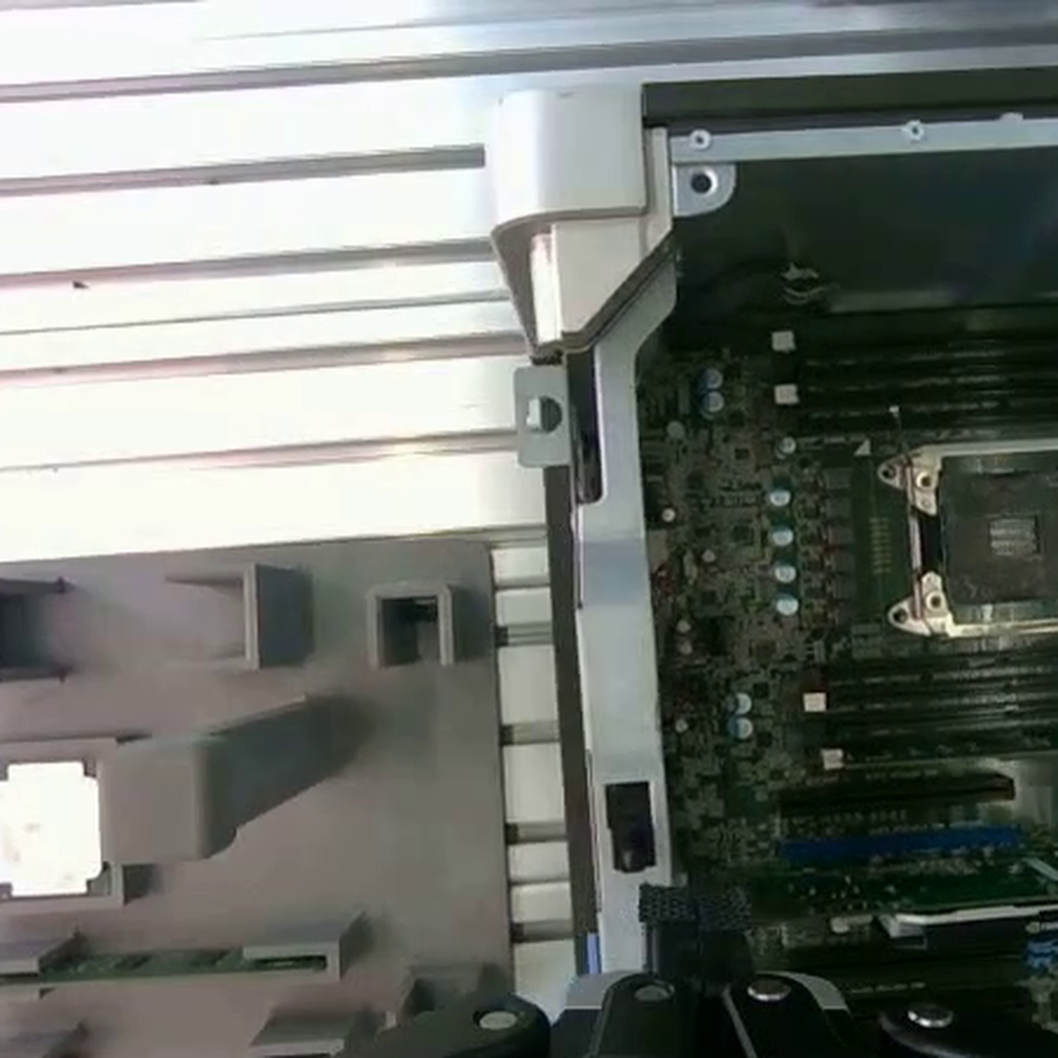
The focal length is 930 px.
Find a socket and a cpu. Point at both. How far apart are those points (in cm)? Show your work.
Socket: at (1010, 544), depth ≈ 35.9 cm
Cpu: at (47, 832), depth ≈ 34.5 cm
Difference across the image ≈ 38.3 cm
Depth difference = 35.9 - 34.5 = 1.4 cm
Total distance = sqrt(difference across the image^2 + depth difference^2) = sqrt(38.3^2 + 1.4^2) = 38.3 cm
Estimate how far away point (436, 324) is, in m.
0.378
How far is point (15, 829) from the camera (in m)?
0.345
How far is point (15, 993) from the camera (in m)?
0.338
